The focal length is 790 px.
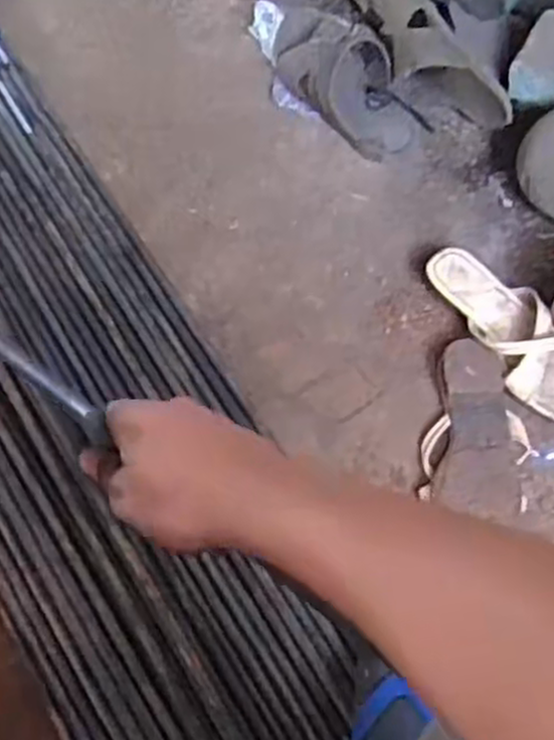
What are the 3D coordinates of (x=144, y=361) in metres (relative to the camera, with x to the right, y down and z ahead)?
(-0.144, -0.008, 0.874)

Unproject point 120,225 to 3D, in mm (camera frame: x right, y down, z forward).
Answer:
(-188, -174, 975)

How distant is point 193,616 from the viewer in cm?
73.3

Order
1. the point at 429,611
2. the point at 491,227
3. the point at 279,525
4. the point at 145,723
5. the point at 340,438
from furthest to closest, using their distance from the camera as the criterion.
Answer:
the point at 491,227 → the point at 340,438 → the point at 145,723 → the point at 279,525 → the point at 429,611

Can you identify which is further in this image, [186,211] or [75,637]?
[186,211]

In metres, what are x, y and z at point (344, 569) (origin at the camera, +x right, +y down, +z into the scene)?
(0.026, 0.077, 0.299)

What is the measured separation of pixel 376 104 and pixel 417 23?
10.7 centimetres

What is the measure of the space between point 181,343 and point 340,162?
1.080 ft

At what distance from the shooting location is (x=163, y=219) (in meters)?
0.985

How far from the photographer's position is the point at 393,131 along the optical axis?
1.034 metres

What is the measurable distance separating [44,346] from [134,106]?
1.285ft

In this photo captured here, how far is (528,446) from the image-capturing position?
0.822 m

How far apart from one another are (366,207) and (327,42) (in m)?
0.240

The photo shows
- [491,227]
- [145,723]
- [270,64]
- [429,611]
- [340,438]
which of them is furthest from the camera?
[270,64]

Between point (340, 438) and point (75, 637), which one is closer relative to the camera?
point (75, 637)

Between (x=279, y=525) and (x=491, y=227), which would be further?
(x=491, y=227)

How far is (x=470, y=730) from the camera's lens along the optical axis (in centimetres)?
24.1

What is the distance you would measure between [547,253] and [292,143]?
1.173ft

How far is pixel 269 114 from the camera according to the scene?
42.47 inches

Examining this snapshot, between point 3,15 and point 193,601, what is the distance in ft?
2.899

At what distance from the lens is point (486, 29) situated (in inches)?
42.27

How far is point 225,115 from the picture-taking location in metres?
1.085

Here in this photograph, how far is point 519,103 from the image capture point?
104.4 centimetres
